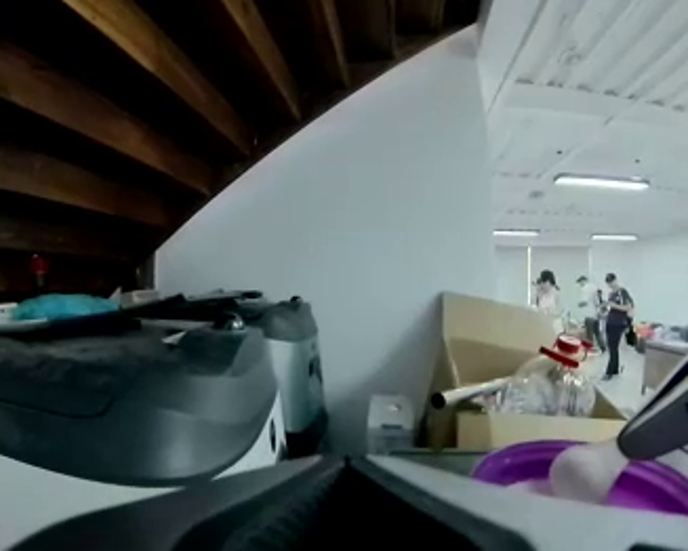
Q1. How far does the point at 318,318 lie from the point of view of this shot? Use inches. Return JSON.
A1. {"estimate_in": 56.9}

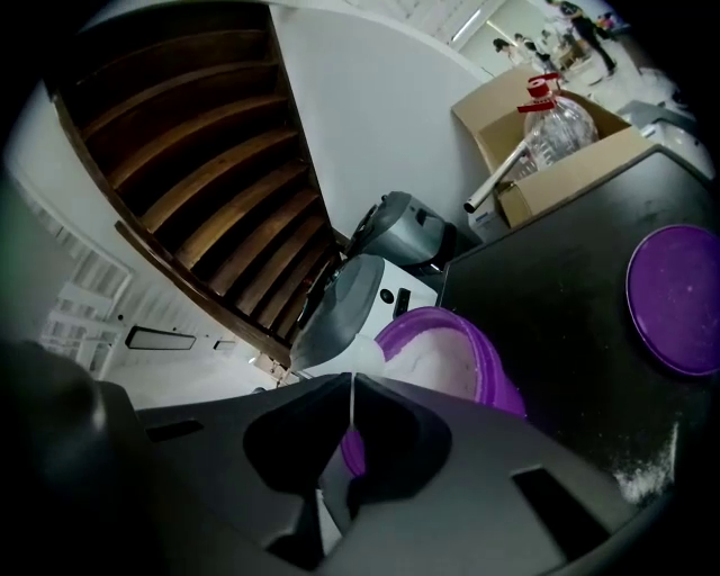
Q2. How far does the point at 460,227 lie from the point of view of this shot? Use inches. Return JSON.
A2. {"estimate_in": 45.4}

